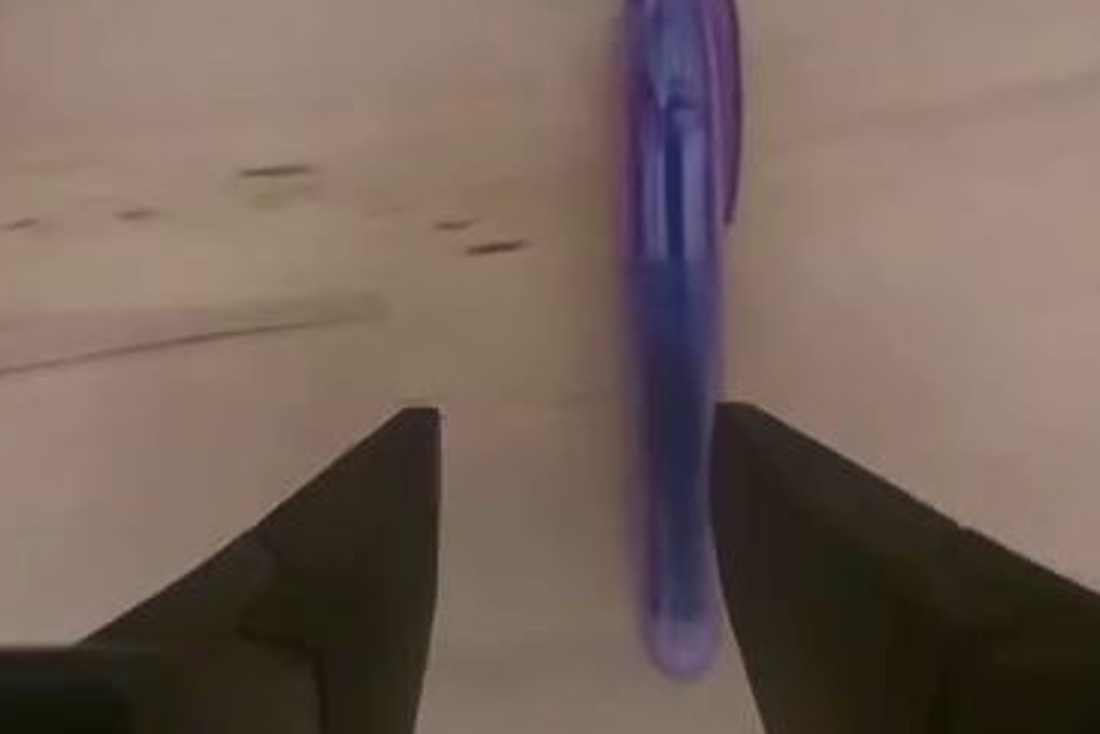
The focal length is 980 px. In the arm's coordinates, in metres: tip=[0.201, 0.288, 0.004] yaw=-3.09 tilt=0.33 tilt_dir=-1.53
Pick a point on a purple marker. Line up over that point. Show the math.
Purple marker: at (678, 273)
Going straight down, the gripper lands at: (572, 419)
Offset right in the image: about 0.012 m
Offset up in the image: about 0.019 m
Image right, in the arm's axes = (cos(yaw), sin(yaw)) = (cos(-3.09), sin(-3.09)) = (-0.999, -0.052)
Image up, in the arm's axes = (-sin(yaw), cos(yaw)) = (0.052, -0.999)
Move = offset right * image right + offset up * image up = 0.012 * (-0.999, -0.052) + 0.019 * (0.052, -0.999) = (-0.011, -0.020) m
Goal = tip + move = (0.201, 0.288) + (-0.011, -0.020) = (0.190, 0.268) m
Length of the move = sqrt((-0.011)^2 + (-0.020)^2) = 0.023 m
Lined up already (within 0.02 m)? 0.023 >= 0.02, so no
